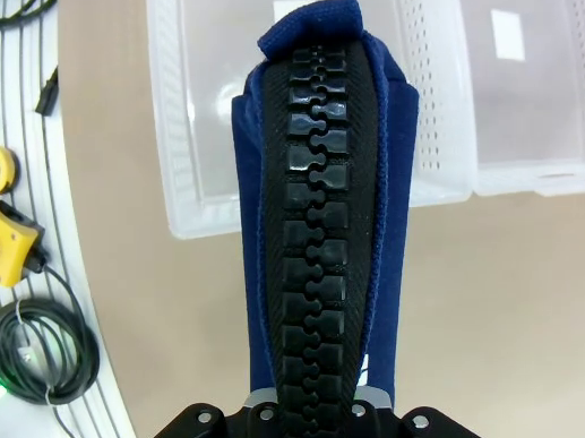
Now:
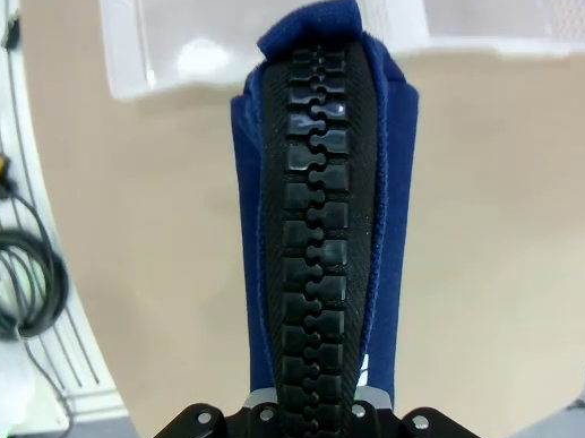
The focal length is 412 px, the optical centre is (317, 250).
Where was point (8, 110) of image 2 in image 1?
[42, 179]
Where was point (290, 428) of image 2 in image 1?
on the gripper
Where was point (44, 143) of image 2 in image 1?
[91, 245]
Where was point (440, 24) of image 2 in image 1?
[489, 154]
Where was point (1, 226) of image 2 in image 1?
[33, 295]
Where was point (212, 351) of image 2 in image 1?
out of view
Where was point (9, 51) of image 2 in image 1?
[44, 117]
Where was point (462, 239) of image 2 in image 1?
[483, 350]
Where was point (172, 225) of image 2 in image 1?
[219, 336]
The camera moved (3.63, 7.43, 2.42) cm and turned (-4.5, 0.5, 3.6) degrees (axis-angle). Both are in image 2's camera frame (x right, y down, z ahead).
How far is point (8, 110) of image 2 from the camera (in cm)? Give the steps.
Match in image 1: (42, 179)
Lens distortion: too large to triangulate
Estimated depth ~ 37.9 cm
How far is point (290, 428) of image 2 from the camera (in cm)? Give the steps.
Match in image 1: it moves with the camera, so can't triangulate
Estimated depth ~ 8.8 cm
